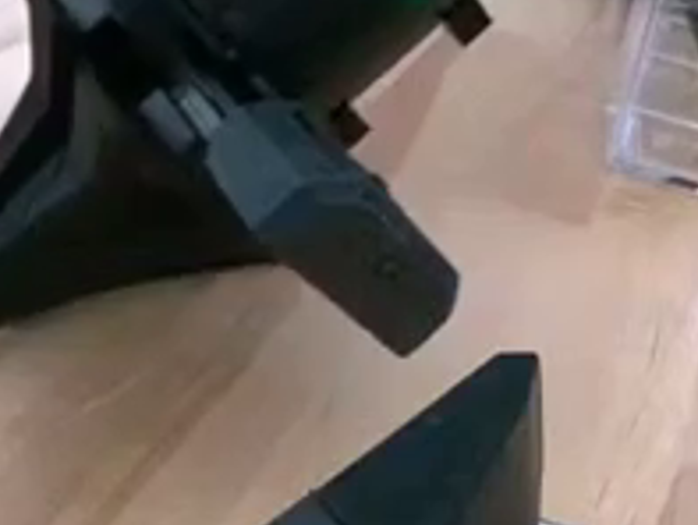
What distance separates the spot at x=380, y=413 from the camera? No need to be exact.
0.29 metres.

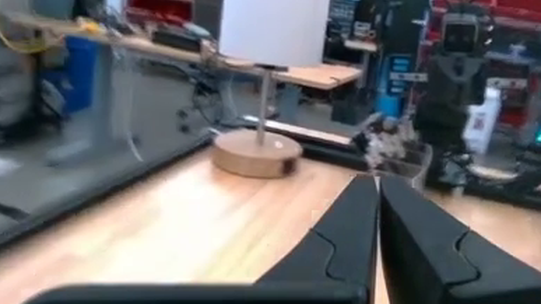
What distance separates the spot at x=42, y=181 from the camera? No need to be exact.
2.48 metres.

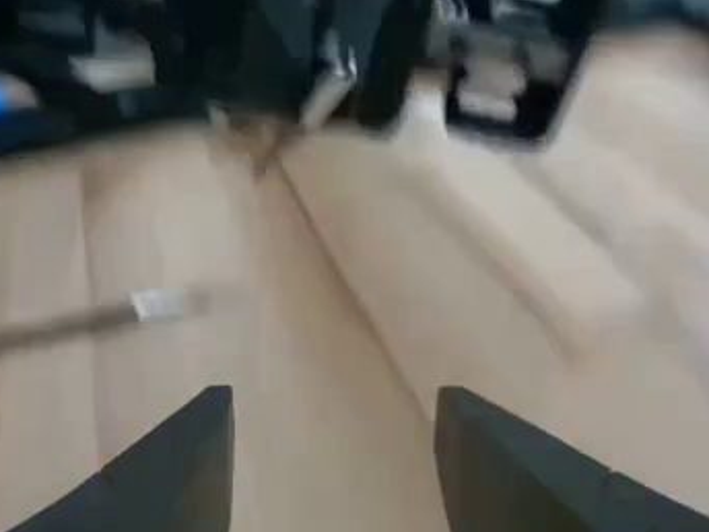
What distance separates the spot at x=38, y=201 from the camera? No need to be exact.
0.44 metres.

